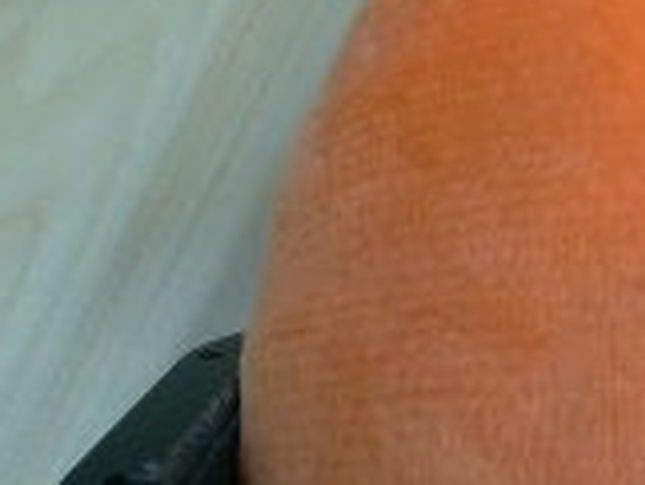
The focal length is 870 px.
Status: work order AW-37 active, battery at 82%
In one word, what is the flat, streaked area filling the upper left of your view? Surface
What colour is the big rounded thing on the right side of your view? It is orange.
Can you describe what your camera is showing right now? A large, rounded orange object with a finely textured surface fills the right side, with a pale wood-grain surface on the left and a dark, angular part at the lower left.
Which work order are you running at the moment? Work order AW-37
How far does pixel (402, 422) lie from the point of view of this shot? 6.7 cm
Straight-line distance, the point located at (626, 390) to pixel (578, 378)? 0.4 cm
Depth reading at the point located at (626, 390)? 6.0 cm
